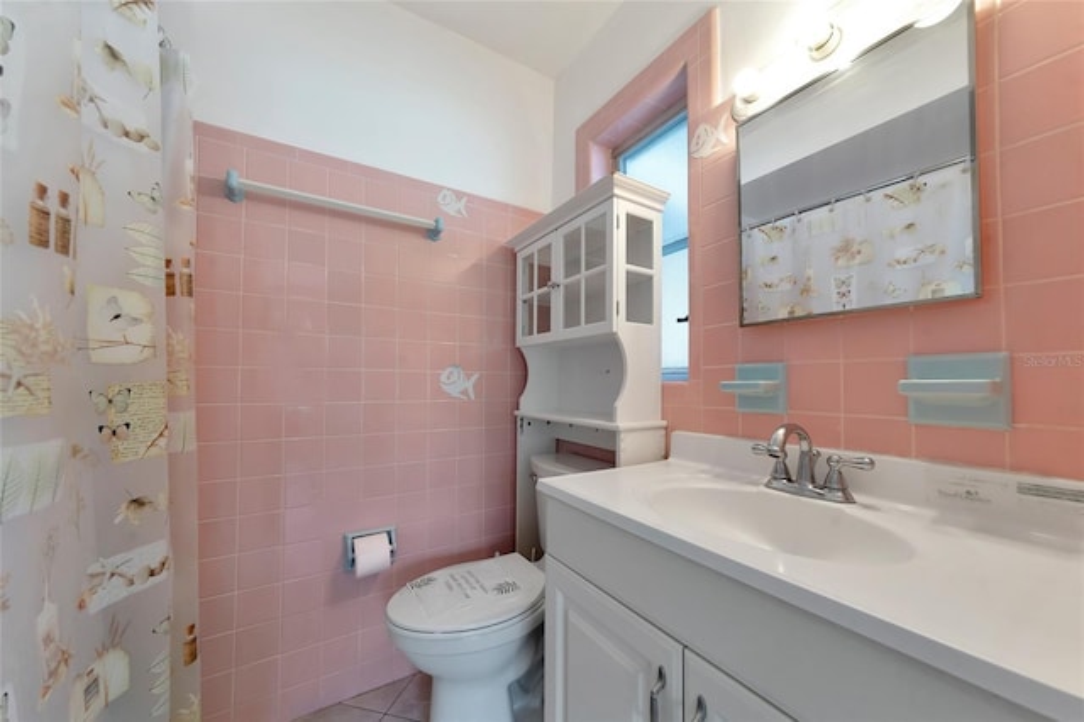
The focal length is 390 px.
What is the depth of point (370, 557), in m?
1.299
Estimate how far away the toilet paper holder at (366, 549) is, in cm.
133.3
